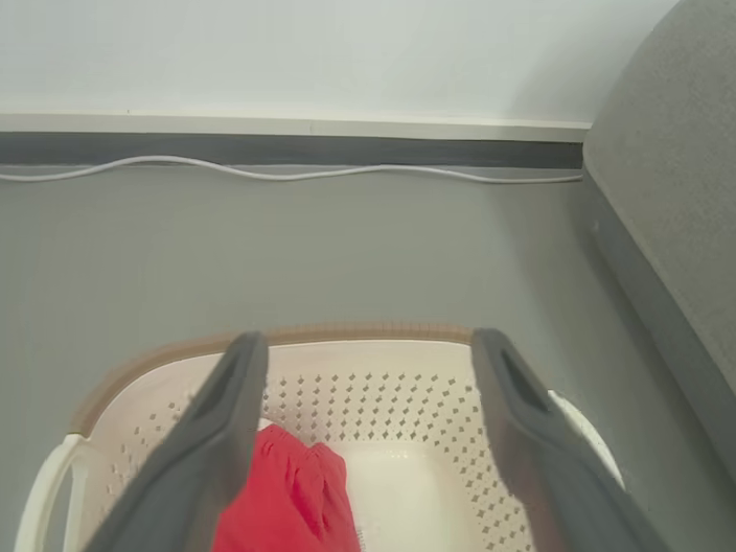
The picture puts the basket at (433, 400) at a depth of 40.6 cm.
The range from the camera to the surface at (396, 248) is 63.3 cm.
The surface at (9, 175) lies at roughly 62.9 cm from the camera.
A straight line from the surface at (318, 59) to the basket at (433, 400) would be 42.7 cm long.
In this image, the depth of the surface at (470, 299) is roughly 59.1 cm.
The distance of the surface at (396, 248) from the surface at (712, 9) is about 38.3 cm.
